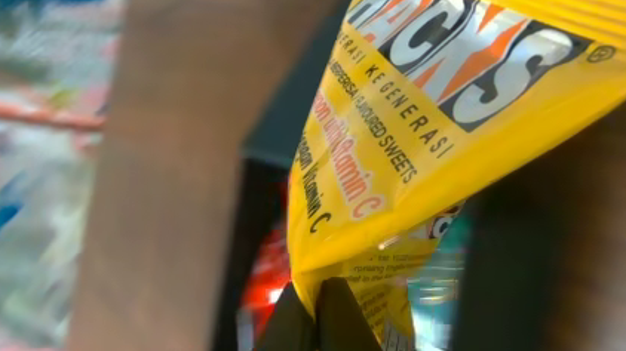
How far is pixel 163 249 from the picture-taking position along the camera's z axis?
2.162ft

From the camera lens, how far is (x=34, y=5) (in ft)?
3.453

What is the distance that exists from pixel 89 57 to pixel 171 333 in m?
0.806

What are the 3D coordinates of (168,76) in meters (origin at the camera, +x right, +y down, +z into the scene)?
(-0.216, -0.149, 0.707)

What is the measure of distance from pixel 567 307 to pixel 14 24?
1.203 meters

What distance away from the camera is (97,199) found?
95.2 cm

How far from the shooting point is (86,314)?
3.028ft

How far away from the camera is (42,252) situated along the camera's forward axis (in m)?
1.229

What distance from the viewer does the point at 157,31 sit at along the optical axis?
0.763m

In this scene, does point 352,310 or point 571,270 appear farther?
point 571,270

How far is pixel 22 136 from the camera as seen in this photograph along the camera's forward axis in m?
1.133

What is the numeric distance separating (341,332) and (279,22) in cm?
44.4

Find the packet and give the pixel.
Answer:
(462,67)

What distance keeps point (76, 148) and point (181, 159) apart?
70.9 cm

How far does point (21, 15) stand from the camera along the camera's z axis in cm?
104.7

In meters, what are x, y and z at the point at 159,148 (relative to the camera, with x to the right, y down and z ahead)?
(-0.226, -0.040, 0.706)

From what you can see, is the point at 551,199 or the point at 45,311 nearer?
the point at 551,199

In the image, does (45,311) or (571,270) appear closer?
(571,270)
